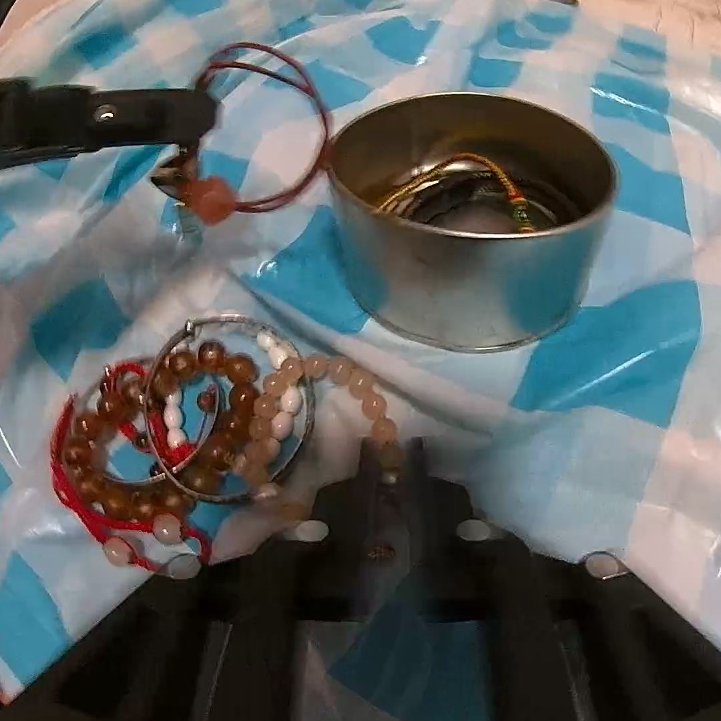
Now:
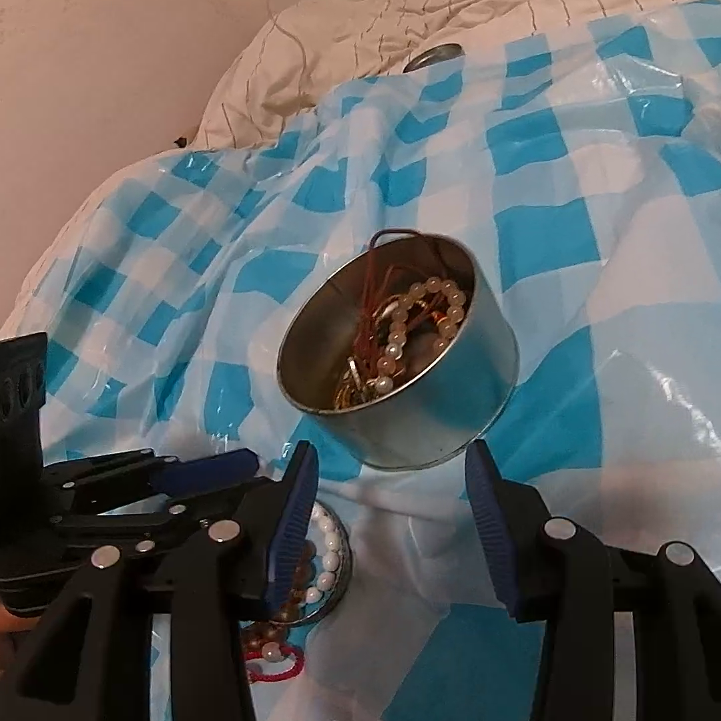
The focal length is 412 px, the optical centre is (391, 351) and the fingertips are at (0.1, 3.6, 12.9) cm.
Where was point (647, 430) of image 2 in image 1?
out of view
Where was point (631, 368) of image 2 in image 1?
[719, 343]
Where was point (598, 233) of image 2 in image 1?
[690, 213]
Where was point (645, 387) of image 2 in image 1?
out of view
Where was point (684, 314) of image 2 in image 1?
out of view
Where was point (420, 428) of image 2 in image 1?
[479, 296]
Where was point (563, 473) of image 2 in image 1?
[616, 416]
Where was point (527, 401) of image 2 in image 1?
[597, 326]
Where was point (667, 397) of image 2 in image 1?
out of view
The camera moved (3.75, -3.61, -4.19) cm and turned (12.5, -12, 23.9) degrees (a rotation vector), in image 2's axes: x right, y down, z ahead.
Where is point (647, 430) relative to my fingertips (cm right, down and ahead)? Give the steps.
In image 1: out of view, so can't triangulate
Depth ≈ 11.2 cm
Right of the camera ≈ 8.2 cm
Down from the camera ≈ 2.5 cm
Offset = (right, down, depth) - fingertips = (8.2, 2.5, 11.2) - (0.1, 3.6, 12.9) = (8.1, -1.1, -1.7) cm
Between the fingers? no
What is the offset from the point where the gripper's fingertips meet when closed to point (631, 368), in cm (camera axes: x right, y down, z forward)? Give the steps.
In image 1: (719, 343)
Lens distortion: too large to triangulate
Depth ≈ 11.9 cm
Right of the camera ≈ 7.9 cm
Down from the camera ≈ 0.5 cm
Offset = (right, down, depth) - fingertips = (7.9, 0.5, 11.9) - (0.1, 3.6, 12.9) = (7.8, -3.1, -1.0) cm
Between the fingers? no
